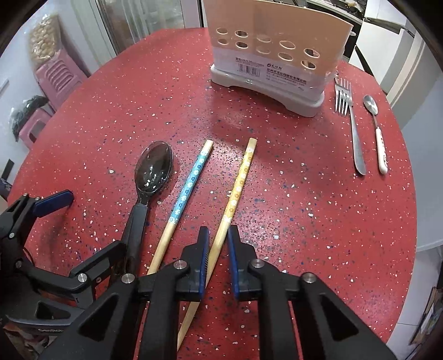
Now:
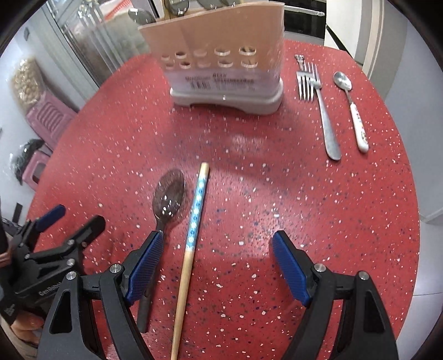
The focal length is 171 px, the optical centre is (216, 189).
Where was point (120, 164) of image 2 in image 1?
[142, 130]
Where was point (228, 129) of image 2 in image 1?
[269, 120]
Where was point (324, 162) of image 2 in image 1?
[351, 174]
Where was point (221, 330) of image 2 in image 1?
[242, 326]
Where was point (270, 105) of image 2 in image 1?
[312, 109]
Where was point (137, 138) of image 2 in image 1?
[165, 106]
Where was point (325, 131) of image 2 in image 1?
[355, 146]
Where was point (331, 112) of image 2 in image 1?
[359, 130]
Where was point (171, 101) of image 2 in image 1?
[208, 78]
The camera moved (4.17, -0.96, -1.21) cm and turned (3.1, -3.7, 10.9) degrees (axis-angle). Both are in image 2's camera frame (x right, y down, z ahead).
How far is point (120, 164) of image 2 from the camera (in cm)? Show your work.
Same point in image 1: (142, 130)
Lens distortion: too large to triangulate
Depth ≈ 19.7 cm
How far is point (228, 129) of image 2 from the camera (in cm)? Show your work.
Same point in image 1: (269, 120)
Lens distortion: too large to triangulate
Depth ≈ 18.3 cm
